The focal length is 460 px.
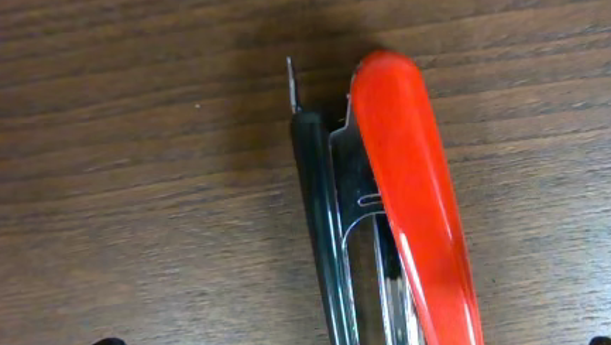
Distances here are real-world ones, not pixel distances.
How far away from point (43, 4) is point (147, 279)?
0.075m

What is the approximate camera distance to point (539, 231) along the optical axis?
0.121m

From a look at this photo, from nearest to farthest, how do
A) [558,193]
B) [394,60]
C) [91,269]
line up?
[394,60]
[558,193]
[91,269]

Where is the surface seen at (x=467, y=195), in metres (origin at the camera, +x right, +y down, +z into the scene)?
(0.044, 0.006, 0.120)

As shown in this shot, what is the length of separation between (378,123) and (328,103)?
0.026 m

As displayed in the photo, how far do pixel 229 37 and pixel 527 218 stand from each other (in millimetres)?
92

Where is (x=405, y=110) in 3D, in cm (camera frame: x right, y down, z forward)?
(2.1, -1.3, 9.4)

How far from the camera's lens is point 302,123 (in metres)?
0.101

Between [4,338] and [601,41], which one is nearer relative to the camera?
[601,41]

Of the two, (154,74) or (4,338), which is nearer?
(154,74)

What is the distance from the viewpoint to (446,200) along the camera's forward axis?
0.099 meters

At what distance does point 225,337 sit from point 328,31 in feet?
0.303

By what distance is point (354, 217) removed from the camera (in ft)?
0.346

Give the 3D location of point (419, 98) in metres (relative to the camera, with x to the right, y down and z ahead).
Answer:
(0.024, -0.016, 0.095)

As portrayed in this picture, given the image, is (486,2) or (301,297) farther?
(301,297)

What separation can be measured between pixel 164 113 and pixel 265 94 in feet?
0.089

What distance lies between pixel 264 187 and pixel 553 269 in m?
0.085

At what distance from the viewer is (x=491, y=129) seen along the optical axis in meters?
0.115

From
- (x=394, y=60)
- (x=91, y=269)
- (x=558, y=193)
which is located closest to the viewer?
(x=394, y=60)

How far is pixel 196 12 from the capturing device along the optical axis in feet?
0.383

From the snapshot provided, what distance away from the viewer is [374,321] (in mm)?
132

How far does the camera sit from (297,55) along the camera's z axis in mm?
116

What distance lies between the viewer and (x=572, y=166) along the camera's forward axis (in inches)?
4.53
